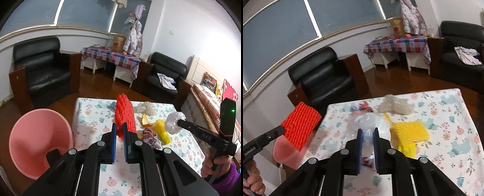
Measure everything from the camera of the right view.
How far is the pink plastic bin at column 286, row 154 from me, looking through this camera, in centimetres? 35
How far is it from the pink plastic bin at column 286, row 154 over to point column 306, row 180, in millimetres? 496
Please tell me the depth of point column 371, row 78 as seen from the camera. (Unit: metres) 1.81
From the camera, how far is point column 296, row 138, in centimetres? 17
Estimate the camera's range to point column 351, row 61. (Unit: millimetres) 1151
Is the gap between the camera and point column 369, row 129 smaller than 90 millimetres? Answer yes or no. No.
